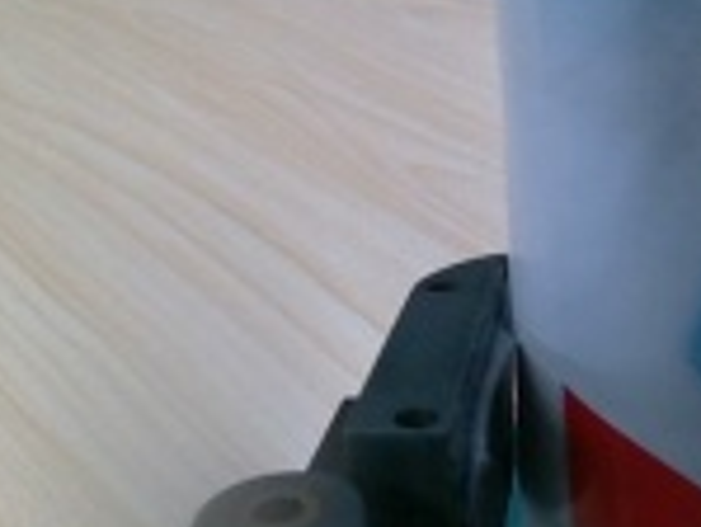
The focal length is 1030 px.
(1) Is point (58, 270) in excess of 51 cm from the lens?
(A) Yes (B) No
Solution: (B) No
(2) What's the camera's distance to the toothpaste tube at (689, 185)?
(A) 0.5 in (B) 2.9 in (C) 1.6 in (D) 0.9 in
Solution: (B) 2.9 in
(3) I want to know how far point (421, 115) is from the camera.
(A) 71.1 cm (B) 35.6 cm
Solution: (B) 35.6 cm
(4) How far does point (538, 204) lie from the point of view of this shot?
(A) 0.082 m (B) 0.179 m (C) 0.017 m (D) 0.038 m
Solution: (A) 0.082 m
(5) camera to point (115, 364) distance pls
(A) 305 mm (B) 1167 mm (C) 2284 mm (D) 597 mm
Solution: (A) 305 mm
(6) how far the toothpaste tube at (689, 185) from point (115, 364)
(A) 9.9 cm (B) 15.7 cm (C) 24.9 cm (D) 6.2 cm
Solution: (C) 24.9 cm
